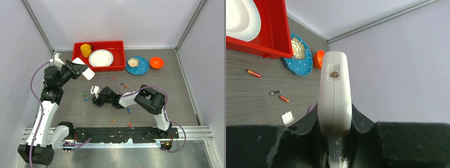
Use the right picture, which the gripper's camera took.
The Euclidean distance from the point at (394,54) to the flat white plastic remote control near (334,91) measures 86 cm.
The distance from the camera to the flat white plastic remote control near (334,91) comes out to 7 cm.
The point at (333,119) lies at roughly 7 cm from the camera.
